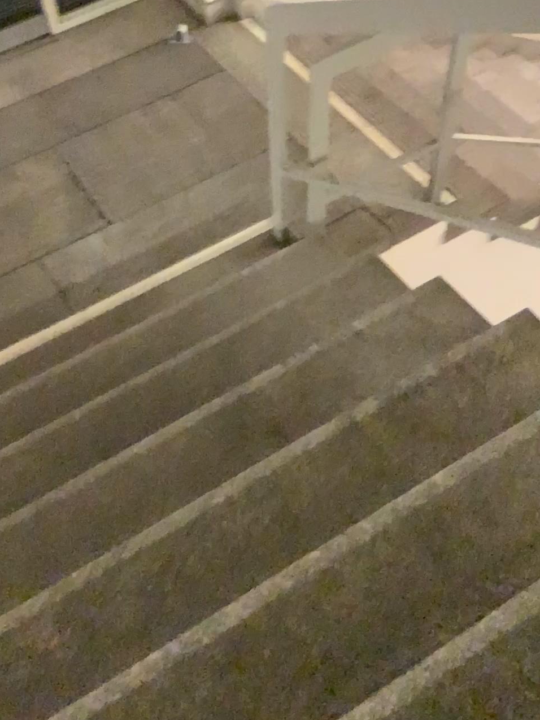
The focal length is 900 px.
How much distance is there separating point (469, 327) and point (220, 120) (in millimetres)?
1940

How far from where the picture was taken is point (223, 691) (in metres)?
1.57

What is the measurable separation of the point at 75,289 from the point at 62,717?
6.39 ft

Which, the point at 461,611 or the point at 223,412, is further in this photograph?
the point at 223,412

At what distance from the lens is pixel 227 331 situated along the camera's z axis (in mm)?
2730

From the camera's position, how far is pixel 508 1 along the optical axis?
1.66 metres

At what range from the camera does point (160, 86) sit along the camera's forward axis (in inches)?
158

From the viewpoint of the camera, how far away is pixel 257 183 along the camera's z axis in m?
3.63

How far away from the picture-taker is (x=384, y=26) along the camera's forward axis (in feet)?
6.53

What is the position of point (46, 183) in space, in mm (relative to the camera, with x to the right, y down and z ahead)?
(-937, -737, 3678)

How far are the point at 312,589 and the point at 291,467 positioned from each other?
36 cm

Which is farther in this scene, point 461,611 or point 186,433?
point 186,433

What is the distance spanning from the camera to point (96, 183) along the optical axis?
3.66 metres

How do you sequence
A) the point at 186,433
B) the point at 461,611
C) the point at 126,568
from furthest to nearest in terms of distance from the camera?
the point at 186,433, the point at 126,568, the point at 461,611

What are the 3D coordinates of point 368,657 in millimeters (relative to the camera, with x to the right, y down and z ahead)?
(165, 504, 1599)

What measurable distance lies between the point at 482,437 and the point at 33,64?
306cm

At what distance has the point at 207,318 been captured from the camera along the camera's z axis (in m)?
2.84

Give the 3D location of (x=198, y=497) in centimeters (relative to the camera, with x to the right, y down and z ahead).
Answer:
(-17, 31, 210)

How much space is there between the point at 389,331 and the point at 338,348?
0.14 metres

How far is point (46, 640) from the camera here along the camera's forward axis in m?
1.82

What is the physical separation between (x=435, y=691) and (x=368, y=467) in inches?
24.3

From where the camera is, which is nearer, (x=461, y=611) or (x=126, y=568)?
(x=461, y=611)

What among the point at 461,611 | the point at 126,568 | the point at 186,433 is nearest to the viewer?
the point at 461,611
